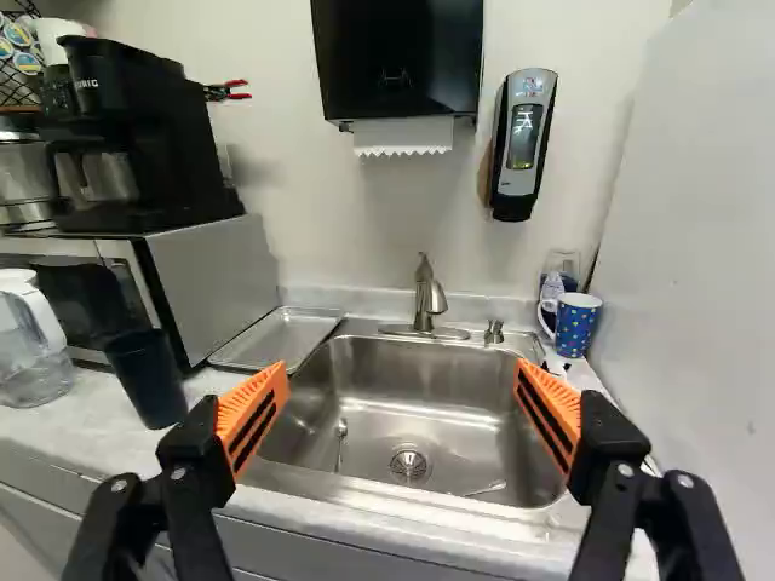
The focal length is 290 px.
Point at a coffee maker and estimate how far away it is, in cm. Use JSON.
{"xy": [127, 132], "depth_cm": 57.8}
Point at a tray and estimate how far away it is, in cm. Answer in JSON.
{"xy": [288, 333], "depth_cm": 84.6}
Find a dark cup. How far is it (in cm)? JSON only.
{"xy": [141, 357], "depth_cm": 46.4}
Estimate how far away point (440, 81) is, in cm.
50.1
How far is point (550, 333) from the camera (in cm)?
73.3
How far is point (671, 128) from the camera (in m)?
0.460
